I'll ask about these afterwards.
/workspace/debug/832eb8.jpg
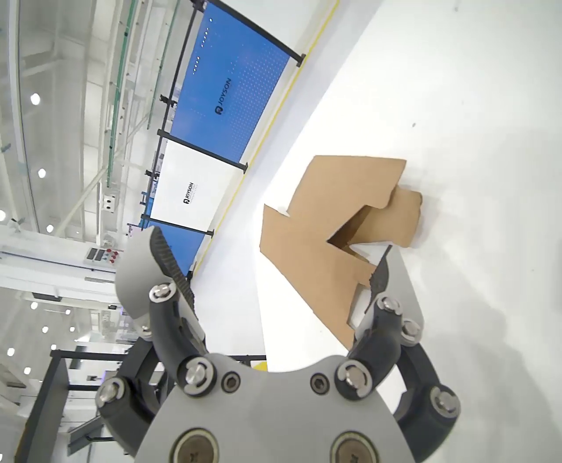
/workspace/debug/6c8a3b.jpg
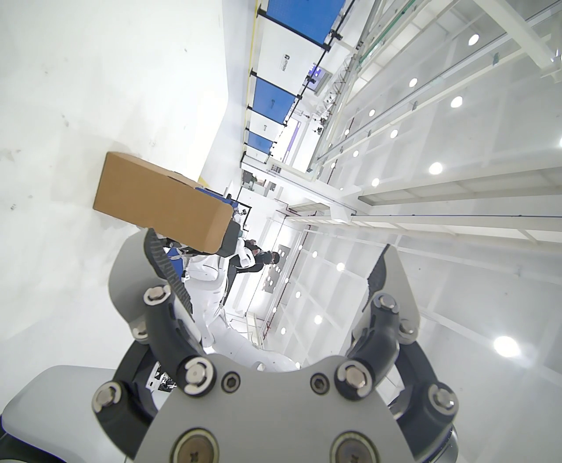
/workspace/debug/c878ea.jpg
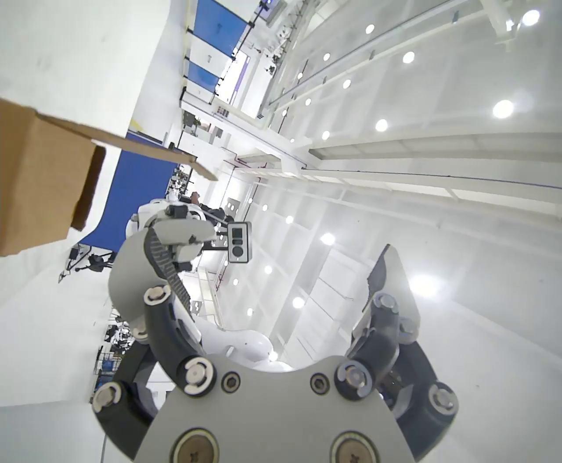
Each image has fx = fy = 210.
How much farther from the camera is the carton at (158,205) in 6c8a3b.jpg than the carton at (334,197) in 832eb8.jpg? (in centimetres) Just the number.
7.3
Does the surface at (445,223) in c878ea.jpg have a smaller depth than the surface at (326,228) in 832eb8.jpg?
Nope.
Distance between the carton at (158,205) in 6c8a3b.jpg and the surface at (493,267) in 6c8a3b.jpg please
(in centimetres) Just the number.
815.7
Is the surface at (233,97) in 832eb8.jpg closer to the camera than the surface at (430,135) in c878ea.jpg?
Yep.
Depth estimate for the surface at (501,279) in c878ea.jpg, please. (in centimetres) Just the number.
464.3
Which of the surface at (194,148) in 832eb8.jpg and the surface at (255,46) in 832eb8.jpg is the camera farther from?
surface at (194,148) in 832eb8.jpg
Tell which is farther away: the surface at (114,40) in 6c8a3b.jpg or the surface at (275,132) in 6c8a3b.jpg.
surface at (275,132) in 6c8a3b.jpg
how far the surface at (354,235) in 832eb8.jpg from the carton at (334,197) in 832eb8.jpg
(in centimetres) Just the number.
4.8
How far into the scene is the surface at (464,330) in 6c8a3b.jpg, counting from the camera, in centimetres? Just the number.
586.2
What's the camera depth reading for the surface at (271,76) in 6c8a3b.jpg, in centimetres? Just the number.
381.9
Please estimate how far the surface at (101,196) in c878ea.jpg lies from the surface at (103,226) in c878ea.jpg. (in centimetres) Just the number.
66.8
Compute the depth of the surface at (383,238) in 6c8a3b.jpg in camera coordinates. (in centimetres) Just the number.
879.8
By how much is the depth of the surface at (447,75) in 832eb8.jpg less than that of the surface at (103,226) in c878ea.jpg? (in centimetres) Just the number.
86.2
